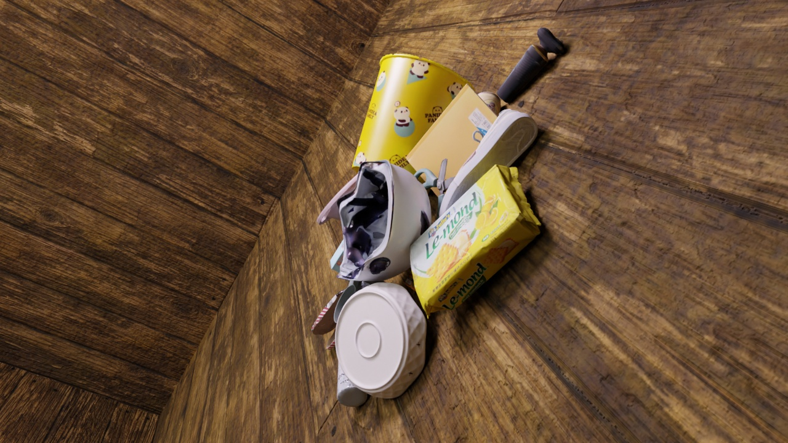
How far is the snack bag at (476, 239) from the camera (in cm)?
90.6
